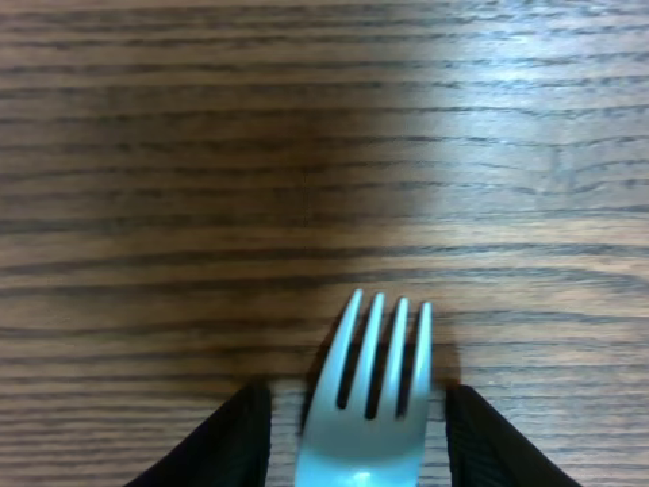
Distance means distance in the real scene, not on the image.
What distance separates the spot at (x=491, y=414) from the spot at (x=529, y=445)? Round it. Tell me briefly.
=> About 1 centimetre, straight-line.
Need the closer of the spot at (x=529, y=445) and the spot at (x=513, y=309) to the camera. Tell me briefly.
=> The spot at (x=529, y=445).
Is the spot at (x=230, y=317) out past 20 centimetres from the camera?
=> no
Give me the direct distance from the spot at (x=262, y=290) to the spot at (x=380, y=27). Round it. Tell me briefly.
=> Roughly 6 centimetres in a straight line.
